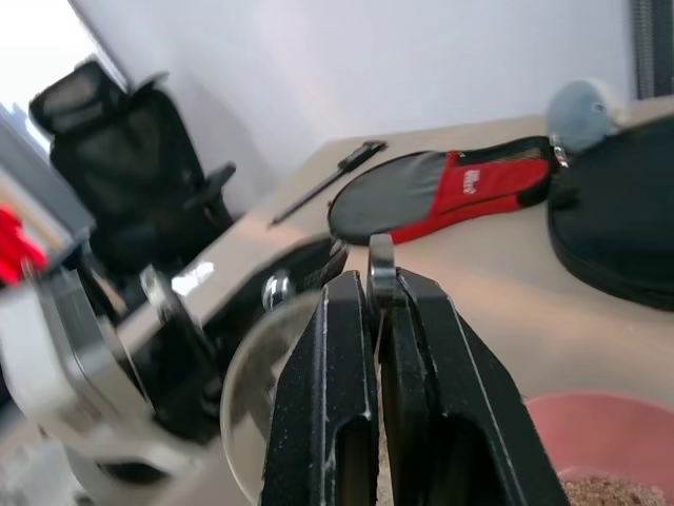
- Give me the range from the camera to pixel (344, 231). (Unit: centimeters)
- Pixel (344, 231) appears at a camera distance of 51.2 cm.
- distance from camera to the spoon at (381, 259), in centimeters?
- In camera coordinates, the spoon at (381, 259) has a depth of 7.8 cm.
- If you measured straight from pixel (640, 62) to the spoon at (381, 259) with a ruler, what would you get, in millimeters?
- The Euclidean distance from pixel (640, 62) to the spoon at (381, 259) measures 740 mm.
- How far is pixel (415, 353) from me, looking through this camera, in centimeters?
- In camera coordinates, pixel (415, 353) has a depth of 6.6 cm.
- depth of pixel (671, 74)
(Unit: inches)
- The depth of pixel (671, 74) is 22.3 in.
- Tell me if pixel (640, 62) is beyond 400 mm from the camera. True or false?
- True.
